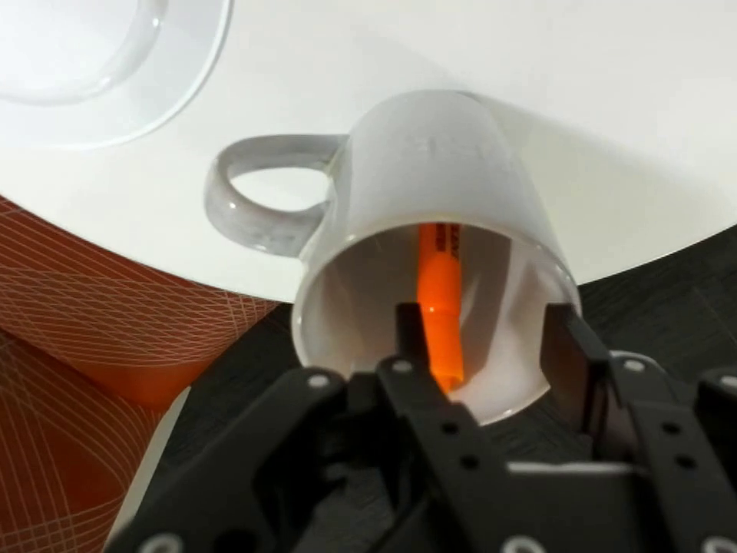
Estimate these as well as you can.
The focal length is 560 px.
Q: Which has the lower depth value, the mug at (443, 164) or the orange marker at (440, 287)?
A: Between the mug at (443, 164) and the orange marker at (440, 287), the one closer to the camera is the mug.
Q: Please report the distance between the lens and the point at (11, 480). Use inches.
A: The depth of the point at (11, 480) is 25.6 in.
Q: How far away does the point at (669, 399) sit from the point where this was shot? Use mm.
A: The camera is separated from the point at (669, 399) by 110 mm.
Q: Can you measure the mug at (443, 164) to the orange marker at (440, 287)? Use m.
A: As the crow flies, the mug at (443, 164) to the orange marker at (440, 287) is 0.054 m.
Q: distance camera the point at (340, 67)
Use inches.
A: In camera coordinates, the point at (340, 67) has a depth of 9.6 in.
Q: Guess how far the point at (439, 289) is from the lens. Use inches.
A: Along the camera's viewing axis, the point at (439, 289) is 8.3 in out.
